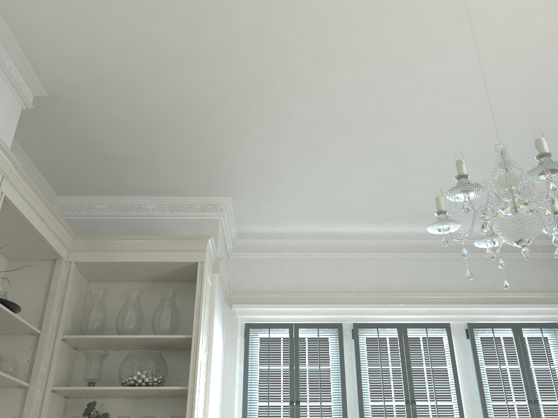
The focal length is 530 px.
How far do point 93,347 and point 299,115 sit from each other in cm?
213

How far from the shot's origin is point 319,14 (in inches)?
105

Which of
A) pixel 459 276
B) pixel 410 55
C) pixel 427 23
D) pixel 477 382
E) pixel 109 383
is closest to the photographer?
pixel 427 23

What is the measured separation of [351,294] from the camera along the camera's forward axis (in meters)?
4.75

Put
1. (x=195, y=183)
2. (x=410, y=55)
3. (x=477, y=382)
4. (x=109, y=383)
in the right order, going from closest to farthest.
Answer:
(x=410, y=55)
(x=109, y=383)
(x=195, y=183)
(x=477, y=382)

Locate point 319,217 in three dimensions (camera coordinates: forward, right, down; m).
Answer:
(4.60, 0.36, 0.08)

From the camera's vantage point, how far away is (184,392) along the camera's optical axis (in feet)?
11.2

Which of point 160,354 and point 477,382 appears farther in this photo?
point 477,382

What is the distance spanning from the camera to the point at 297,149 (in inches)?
146

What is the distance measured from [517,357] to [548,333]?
42cm

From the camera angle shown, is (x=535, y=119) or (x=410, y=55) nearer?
(x=410, y=55)

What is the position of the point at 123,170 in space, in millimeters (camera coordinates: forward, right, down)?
(3936, -1157, -289)

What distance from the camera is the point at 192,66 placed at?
299cm

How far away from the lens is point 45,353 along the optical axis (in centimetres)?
334

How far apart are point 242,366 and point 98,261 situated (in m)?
1.61

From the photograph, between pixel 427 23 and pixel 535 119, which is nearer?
pixel 427 23

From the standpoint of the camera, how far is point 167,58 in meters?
2.94

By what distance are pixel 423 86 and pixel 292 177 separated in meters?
1.27

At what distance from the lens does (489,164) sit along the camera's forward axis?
152 inches

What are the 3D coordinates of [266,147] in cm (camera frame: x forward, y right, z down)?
(368, -9, -43)

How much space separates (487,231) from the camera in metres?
1.91

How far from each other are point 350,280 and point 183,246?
1810mm

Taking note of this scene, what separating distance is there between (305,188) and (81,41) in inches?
78.0
